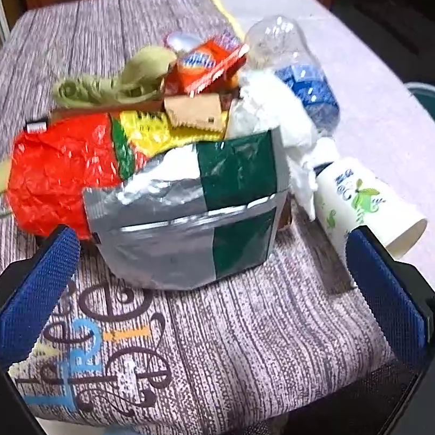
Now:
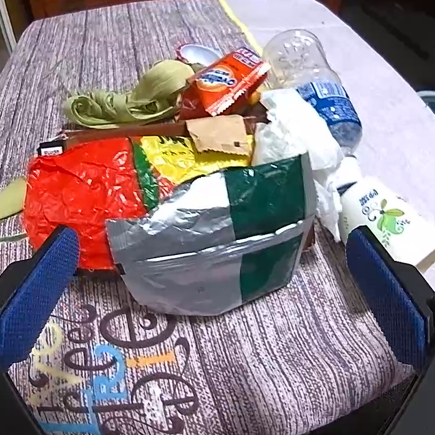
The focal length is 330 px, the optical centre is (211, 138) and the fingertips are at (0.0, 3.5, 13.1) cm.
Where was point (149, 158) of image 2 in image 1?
[126, 133]
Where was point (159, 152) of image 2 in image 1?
[136, 127]
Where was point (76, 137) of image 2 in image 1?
[59, 114]
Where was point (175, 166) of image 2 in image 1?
[151, 141]
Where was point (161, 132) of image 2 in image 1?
[139, 108]
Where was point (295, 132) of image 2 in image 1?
[268, 109]
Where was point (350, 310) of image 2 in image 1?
[327, 291]
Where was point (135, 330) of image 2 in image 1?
[113, 305]
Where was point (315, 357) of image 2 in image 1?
[290, 336]
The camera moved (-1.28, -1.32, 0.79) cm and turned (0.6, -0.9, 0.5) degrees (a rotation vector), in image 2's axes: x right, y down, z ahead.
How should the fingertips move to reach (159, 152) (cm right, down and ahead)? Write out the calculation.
In image 1: (136, 127)
Lens distortion: small
Without the rotation = (136, 127) rotated by (-0.6, 0.9, -0.5) degrees = (141, 131)
Parallax in y = 131 - 152 = -21 px
Pixels from centre = 131 - 138 = -7 px
Depth = (focal length * move down - pixels from centre * move ahead) / parallax = (330 * (-1.32) - (-7) * 0.79) / (-21) = (-435.6 - (-5.53)) / (-21) = -430.07 / (-21) = 20.5 cm
Right of the camera = (x - centre x) * depth / focal length = (159 - 211) * 20.5 / 330 = -3.2 cm
Down from the camera = (y - centre y) * depth / focal length = (152 - 138) * 20.5 / 330 = 0.9 cm
Offset = (right, down, depth) - fingertips = (-3.2, 0.9, 20.5) - (0.0, 3.5, 13.1) = (-3.2, -2.6, 7.4) cm
Would closing now pinch that exact spot? no
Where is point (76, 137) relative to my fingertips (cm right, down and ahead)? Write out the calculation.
In image 1: (59, 114)
Lens distortion: too large to triangulate
Depth by eye ≈ 21.4 cm
Right of the camera ≈ -9.3 cm
Down from the camera ≈ -0.1 cm
Offset = (right, down, depth) - fingertips = (-9.3, -0.1, 21.4) - (0.0, 3.5, 13.1) = (-9.3, -3.6, 8.3) cm
Would closing now pinch that exact spot? no
